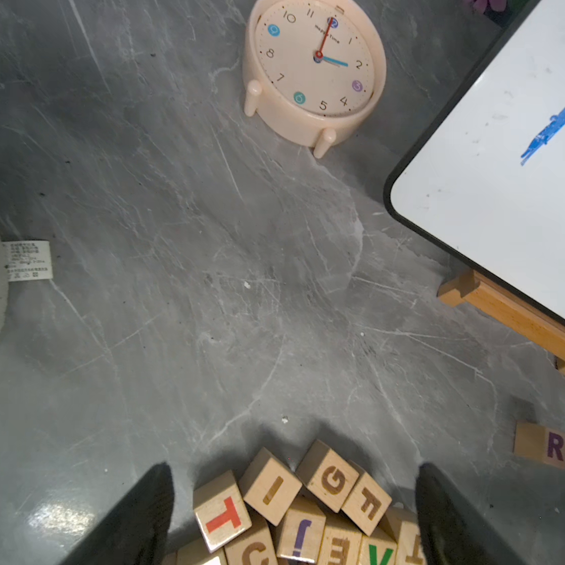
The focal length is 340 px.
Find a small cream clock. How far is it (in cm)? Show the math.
Position in the image: (314, 66)
Endpoints: (247, 25), (376, 103)
Size in pixels = √((376 - 247)² + (103 - 25)²) = 151 px
True size ≈ 11.9 cm
Depth = focal length × true size / size in pixels = 340 × 11.9 / 151 = 26.8 cm
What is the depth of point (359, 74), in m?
0.298
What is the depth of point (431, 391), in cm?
30.7
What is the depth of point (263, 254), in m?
0.280
